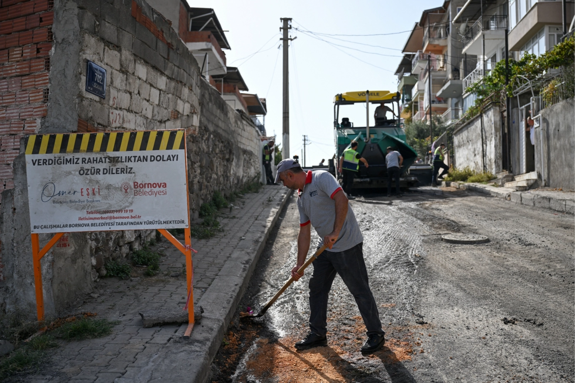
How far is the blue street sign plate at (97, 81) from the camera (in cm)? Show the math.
Edge pixels: (88, 60), (104, 98)
Actual span: about 42.8 cm
Span in the image = sqrt((104 - 88)^2 + (98 - 60)^2) = 41 px
Focal length: about 470 px
Distance = focal length * actual span / span in the image = 470 * 42.8 / 41 = 490.6 cm
